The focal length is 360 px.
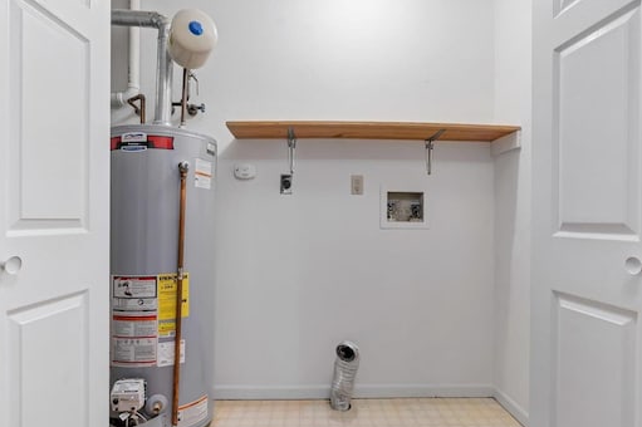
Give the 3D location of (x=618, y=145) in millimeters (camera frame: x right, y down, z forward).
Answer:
(725, -165, 886)

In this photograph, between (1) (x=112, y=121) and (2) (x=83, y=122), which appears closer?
(2) (x=83, y=122)

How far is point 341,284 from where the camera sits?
2.13 meters

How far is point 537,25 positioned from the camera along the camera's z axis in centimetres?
121

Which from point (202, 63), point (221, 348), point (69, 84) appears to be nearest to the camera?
point (69, 84)

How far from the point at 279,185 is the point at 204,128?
0.55 meters

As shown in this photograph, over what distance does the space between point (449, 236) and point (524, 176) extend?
520mm

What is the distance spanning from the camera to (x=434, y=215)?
2.16m

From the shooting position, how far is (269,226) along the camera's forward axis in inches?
83.4

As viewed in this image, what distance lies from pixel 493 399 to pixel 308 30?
2428mm

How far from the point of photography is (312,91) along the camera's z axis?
7.07ft

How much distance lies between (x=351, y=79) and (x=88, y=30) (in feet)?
4.64

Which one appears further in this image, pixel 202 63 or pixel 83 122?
pixel 202 63

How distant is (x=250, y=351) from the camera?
208 centimetres

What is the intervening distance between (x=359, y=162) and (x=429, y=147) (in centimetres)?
42

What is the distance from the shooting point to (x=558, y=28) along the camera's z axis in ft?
3.60

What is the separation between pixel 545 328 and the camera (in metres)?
1.11

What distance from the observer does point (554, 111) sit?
1090 mm

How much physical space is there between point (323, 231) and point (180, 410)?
115 centimetres

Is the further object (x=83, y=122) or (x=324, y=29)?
(x=324, y=29)

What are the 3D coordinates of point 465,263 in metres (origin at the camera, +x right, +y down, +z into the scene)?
(0.87, 0.30, 2.15)

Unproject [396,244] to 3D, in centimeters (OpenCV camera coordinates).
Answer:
(45, 19, 215)

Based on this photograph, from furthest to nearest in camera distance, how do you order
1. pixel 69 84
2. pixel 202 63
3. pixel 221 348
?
pixel 221 348 > pixel 202 63 > pixel 69 84
